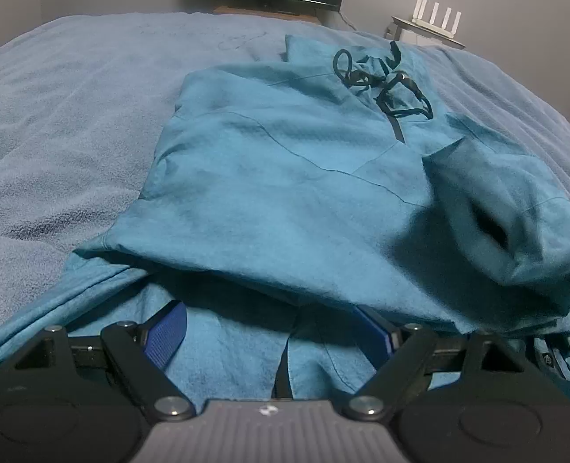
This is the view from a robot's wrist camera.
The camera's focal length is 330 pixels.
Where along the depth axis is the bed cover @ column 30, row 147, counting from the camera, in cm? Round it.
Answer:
Approximately 26 centimetres.
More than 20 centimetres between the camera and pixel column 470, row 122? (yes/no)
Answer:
Yes.
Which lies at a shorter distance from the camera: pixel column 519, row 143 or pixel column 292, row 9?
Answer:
Closer: pixel column 519, row 143
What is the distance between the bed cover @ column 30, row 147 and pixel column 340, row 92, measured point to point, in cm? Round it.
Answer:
It comes to 35 centimetres.
